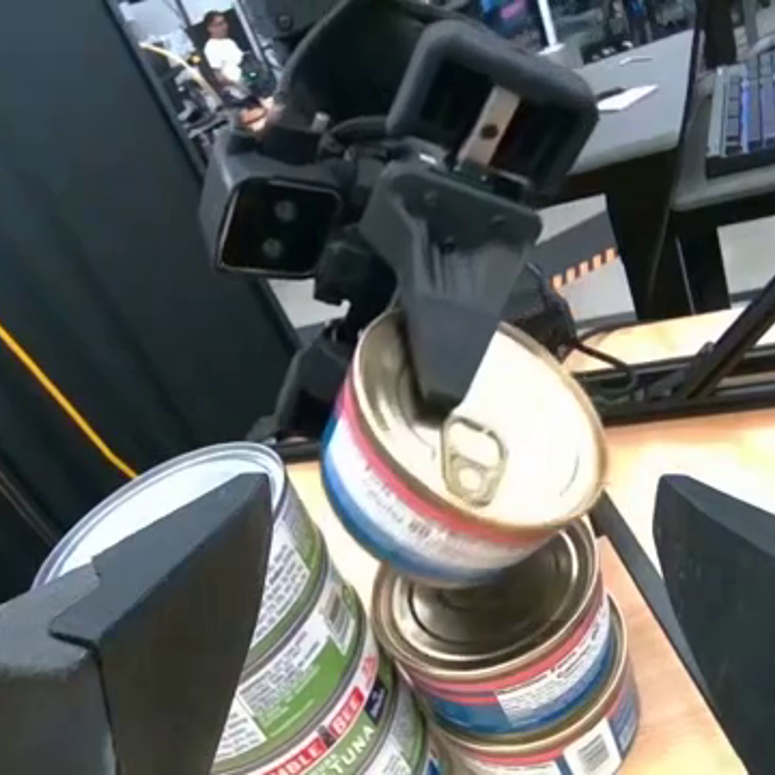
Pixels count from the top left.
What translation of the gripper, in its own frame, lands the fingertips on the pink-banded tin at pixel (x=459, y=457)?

Right: 0.007m, down: 0.033m, forward: 0.091m.

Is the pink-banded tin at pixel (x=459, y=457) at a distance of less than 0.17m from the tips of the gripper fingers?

Yes.

